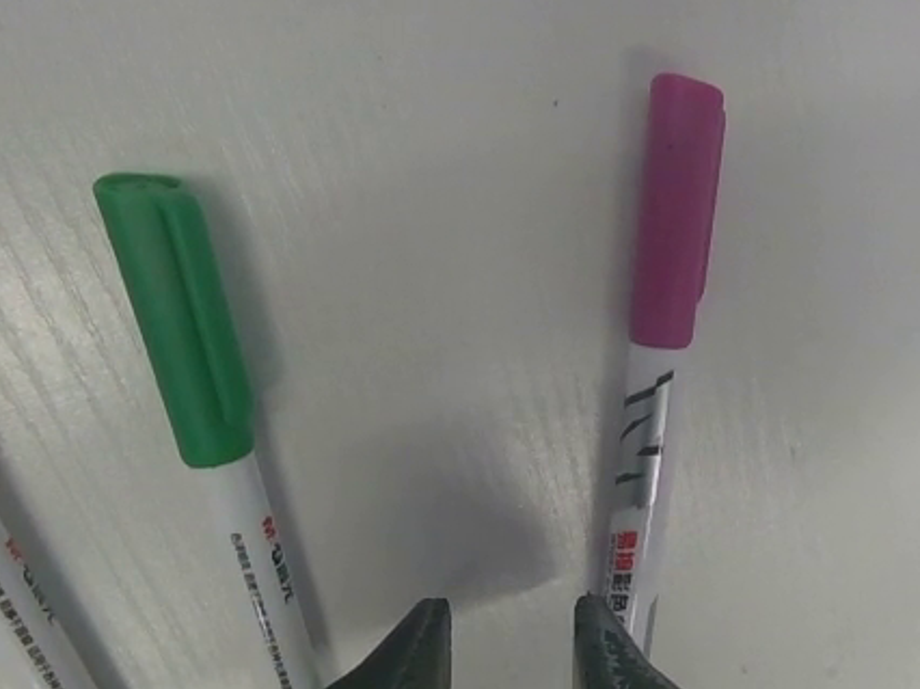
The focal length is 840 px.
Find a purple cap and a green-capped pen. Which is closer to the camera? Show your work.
Purple cap: at (670, 242), depth ≈ 13.5 cm
Green-capped pen: at (156, 227), depth ≈ 11.2 cm
Comparison: 11.2 < 13.5
Closer to the camera: green-capped pen
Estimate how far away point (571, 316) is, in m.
0.143
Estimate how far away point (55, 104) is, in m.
0.111
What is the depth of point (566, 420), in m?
0.149
